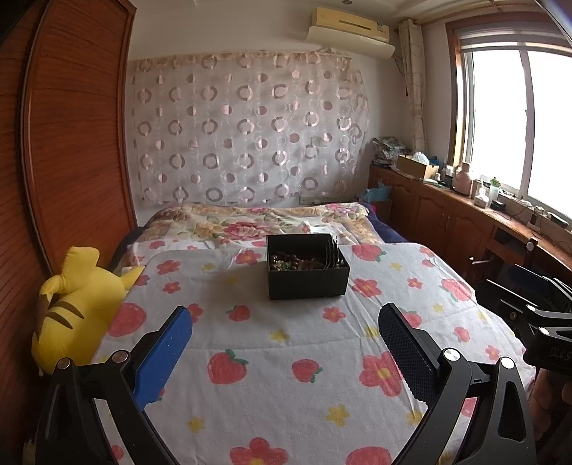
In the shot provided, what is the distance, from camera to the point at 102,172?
31.92 inches

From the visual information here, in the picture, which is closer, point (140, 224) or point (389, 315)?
point (389, 315)

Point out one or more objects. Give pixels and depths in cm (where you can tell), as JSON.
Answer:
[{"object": "yellow plush toy", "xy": [75, 306]}, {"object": "folded floral quilt", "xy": [256, 223], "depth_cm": 133.5}, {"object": "black open box", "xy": [307, 283], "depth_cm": 34.9}]

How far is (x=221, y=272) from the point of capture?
16.83 inches

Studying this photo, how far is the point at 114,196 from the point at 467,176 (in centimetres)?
226.4

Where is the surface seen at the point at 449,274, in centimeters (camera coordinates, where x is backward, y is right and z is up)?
(-42.4, 37.0, -9.1)

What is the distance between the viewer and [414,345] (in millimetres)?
69

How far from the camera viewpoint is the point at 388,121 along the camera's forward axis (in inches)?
82.81

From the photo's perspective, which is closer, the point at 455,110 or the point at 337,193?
the point at 455,110

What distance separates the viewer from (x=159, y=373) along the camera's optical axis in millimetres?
65

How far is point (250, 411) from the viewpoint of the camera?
0.189 meters

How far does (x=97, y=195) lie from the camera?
2.571ft

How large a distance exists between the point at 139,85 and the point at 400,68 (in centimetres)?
265.1

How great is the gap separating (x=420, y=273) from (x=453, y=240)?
120.0cm

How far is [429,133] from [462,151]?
38.5cm

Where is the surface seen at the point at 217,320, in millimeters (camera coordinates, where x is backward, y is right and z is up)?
(-312, -101, -129)

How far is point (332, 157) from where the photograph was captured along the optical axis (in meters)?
2.160
